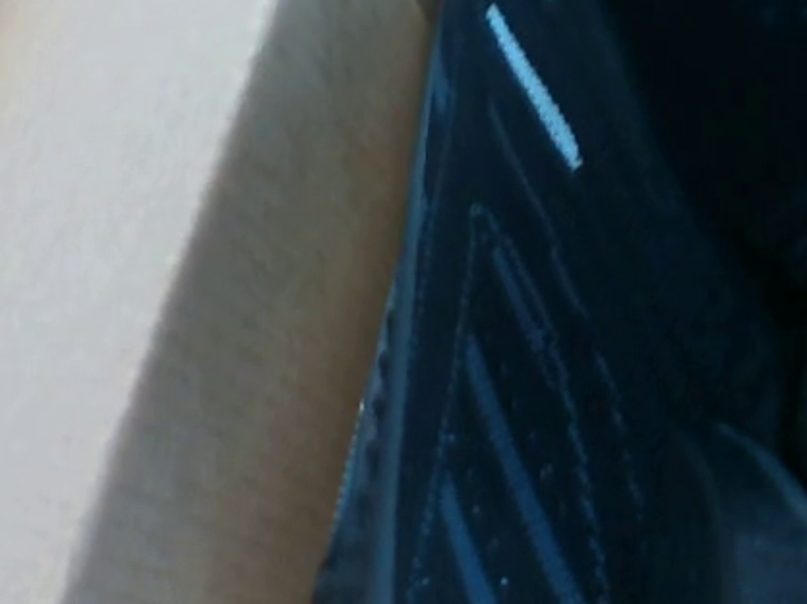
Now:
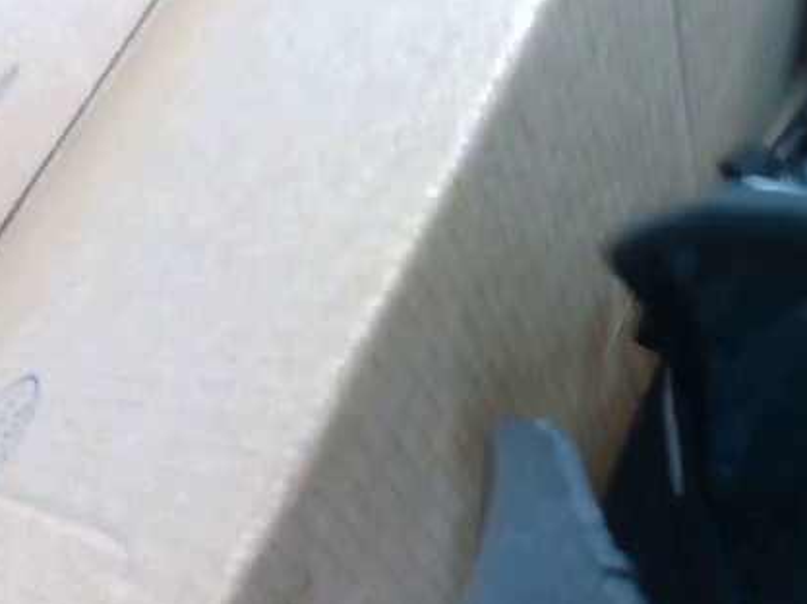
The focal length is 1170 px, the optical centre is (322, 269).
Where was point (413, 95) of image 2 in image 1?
[158, 154]
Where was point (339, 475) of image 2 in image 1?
[123, 539]
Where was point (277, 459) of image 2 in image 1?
[57, 542]
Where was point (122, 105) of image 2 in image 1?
out of view
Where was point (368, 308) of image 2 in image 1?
[123, 385]
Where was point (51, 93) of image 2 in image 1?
out of view
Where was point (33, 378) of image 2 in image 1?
out of view
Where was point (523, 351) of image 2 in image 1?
[307, 367]
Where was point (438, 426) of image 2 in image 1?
[224, 463]
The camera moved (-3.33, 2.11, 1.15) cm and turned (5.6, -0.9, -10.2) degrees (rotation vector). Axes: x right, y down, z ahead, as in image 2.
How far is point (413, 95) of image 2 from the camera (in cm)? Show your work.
In image 1: (158, 154)
Lens distortion: small
Without the rotation = (158, 154) rotated by (-5.6, 0.9, 10.2) degrees = (190, 243)
Parallax in x = 190 - 413 = -223 px
Pixels from centre = 190 - 322 = -132 px
Depth = (focal length × move right - pixels from centre × move ahead) / parallax = (1170 × (-3.33) - (-132) × 1.15) / (-223) = (-3896.1 - (-151.8)) / (-223) = -3744.3 / (-223) = 16.8 cm
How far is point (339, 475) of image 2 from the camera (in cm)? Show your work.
In image 1: (123, 539)
Lens distortion: small
Without the rotation = (123, 539) rotated by (-5.6, 0.9, 10.2) degrees = (81, 622)
Parallax in x = 81 - 339 = -258 px
Pixels from centre = 81 - 322 = -241 px
Depth = (focal length × move right - pixels from centre × move ahead) / parallax = (1170 × (-3.33) - (-241) × 1.15) / (-258) = (-3896.1 - (-277.15)) / (-258) = -3618.95 / (-258) = 14.0 cm
